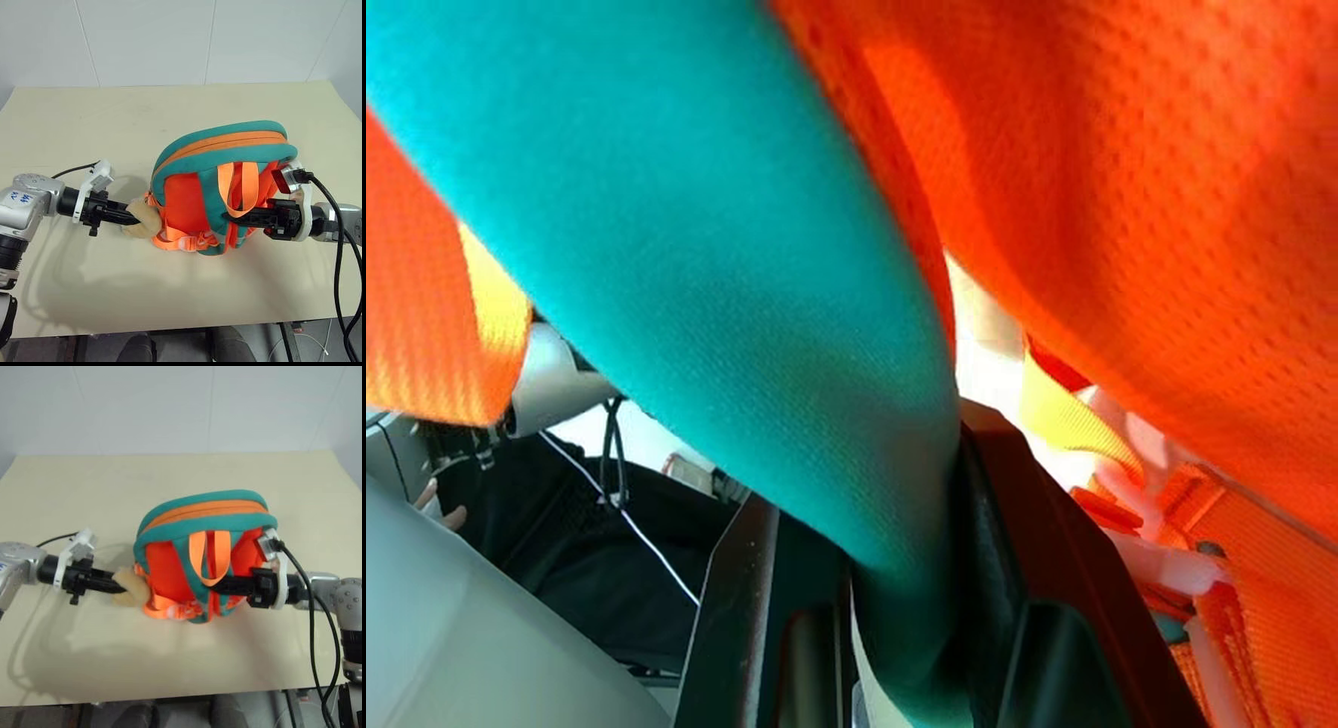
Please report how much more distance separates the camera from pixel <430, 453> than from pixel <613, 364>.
Approximately 9.7 inches.
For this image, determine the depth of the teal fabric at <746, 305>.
Approximately 2.1 inches.
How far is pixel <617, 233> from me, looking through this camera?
Approximately 2.0 inches.
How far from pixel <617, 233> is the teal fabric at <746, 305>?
Approximately 0.5 inches.
